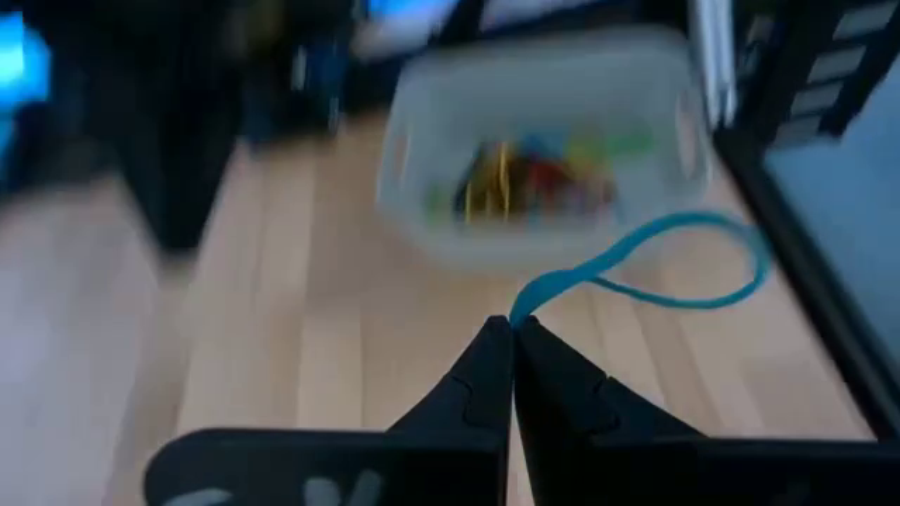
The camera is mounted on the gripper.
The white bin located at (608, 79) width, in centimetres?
19.8 cm
